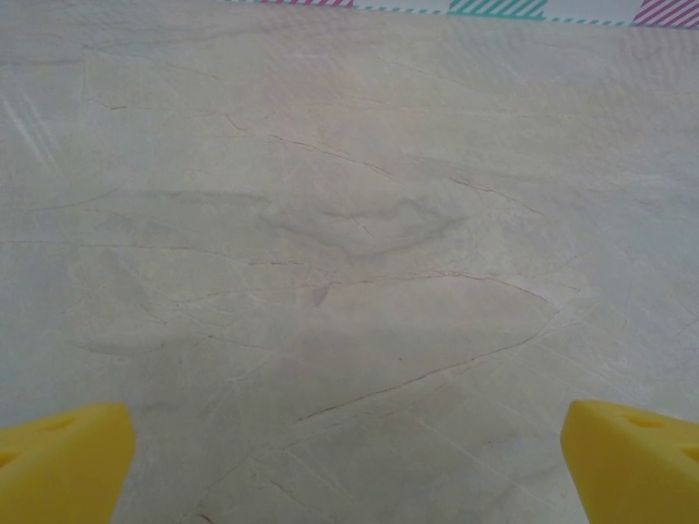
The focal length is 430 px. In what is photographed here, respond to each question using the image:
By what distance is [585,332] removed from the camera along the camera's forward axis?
0.587ft

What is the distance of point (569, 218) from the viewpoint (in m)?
0.219

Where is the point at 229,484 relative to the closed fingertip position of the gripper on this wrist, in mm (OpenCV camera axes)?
(-37, 35, 43)

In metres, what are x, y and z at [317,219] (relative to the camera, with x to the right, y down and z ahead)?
(-0.013, -0.021, 0.208)

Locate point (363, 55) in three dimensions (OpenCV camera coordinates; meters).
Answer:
(0.014, -0.151, 0.310)

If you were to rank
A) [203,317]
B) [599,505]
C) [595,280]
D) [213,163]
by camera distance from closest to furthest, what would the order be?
[599,505]
[203,317]
[595,280]
[213,163]

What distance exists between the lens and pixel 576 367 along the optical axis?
169mm

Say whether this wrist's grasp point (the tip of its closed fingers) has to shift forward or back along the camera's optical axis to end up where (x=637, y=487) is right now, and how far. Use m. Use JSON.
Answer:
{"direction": "back", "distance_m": 0.021}

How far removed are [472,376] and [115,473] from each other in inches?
4.84

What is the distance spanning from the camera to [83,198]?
0.680ft

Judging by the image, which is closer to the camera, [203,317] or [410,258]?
[203,317]

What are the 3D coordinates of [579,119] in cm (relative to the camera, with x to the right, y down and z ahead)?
(15.4, -9.4, 27.7)

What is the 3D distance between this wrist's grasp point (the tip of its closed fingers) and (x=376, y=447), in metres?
0.061

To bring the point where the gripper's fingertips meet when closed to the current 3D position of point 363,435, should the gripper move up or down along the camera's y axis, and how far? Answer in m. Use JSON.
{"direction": "down", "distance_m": 0.024}

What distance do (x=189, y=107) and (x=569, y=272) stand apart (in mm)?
229

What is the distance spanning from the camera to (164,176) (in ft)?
0.722

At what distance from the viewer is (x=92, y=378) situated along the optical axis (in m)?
0.154

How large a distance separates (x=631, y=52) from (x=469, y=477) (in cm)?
36.3

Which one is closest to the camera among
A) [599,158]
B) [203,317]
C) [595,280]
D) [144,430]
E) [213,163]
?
[144,430]

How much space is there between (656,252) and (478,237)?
0.089 metres

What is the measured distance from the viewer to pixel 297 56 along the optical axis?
11.92 inches

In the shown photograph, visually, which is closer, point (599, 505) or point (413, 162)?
point (599, 505)

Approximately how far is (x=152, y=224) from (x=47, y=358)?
0.234 feet

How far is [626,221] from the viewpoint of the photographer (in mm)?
222

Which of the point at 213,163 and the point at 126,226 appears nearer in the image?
the point at 126,226

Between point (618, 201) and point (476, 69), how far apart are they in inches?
5.59

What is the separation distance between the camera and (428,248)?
20.1 centimetres
